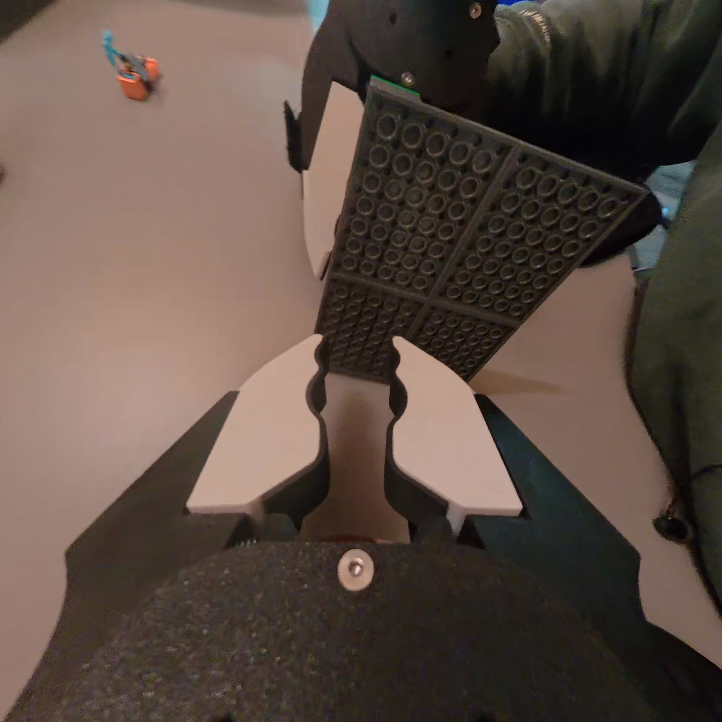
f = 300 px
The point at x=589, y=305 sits 25 centimetres from the camera.
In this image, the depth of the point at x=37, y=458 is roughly 14 centimetres.
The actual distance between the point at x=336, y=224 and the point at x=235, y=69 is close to 26 centimetres.
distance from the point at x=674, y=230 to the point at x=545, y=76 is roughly 16 centimetres
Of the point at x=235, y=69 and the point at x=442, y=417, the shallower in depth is the point at x=442, y=417.
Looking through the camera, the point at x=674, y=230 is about 23 centimetres away.
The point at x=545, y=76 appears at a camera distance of 24 centimetres.
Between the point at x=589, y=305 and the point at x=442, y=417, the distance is 25 centimetres.
